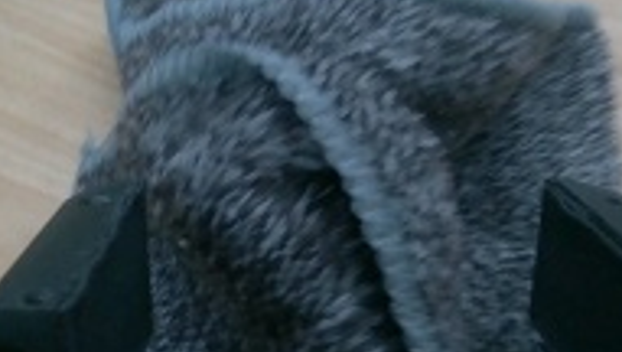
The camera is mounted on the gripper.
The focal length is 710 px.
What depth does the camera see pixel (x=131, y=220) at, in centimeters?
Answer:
About 9.0 cm.
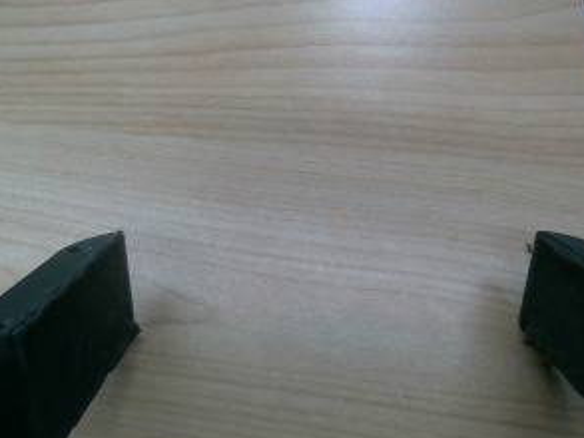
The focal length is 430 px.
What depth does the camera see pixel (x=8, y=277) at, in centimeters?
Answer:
About 11.2 cm.
